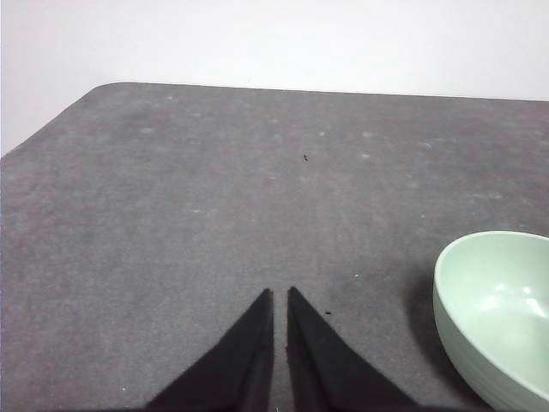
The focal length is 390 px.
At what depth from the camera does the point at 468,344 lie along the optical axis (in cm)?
19.6

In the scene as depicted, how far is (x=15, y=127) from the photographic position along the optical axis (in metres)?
0.715

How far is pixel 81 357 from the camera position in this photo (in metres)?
0.235

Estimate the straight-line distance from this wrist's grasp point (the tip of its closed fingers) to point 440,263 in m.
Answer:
0.154

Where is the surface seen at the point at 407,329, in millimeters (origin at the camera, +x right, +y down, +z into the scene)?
(86, 84, 268)

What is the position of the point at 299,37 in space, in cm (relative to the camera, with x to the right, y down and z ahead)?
(3.2, -28.6, 66.2)

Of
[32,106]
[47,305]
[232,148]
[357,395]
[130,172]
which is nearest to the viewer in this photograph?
[357,395]

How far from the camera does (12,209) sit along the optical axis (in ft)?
1.178

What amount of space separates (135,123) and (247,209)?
26.9 centimetres

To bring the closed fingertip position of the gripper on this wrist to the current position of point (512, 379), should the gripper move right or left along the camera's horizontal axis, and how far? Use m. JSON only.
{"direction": "right", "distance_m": 0.104}

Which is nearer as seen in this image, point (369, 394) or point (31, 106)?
point (369, 394)

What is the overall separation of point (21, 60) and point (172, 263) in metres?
0.573

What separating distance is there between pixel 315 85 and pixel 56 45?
441 mm

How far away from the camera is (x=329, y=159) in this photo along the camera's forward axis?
48.5 cm

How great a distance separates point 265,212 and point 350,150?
0.186m

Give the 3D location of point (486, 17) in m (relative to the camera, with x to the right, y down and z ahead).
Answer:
(0.346, -0.318, 0.657)

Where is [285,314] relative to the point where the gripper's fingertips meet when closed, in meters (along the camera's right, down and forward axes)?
(0.002, 0.045, 0.147)

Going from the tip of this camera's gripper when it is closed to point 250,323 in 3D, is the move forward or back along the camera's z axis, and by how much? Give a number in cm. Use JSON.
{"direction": "back", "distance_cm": 2.5}

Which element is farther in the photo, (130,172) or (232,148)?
(232,148)

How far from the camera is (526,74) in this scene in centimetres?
71.3

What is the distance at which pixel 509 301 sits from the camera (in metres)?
0.276

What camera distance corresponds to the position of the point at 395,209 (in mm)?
395

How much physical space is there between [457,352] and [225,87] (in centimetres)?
61.0

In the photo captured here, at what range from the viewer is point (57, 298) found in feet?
0.894

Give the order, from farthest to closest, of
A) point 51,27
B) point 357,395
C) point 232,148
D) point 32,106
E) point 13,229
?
point 32,106 > point 51,27 > point 232,148 > point 13,229 > point 357,395

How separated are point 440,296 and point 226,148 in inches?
13.32

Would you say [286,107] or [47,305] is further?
[286,107]
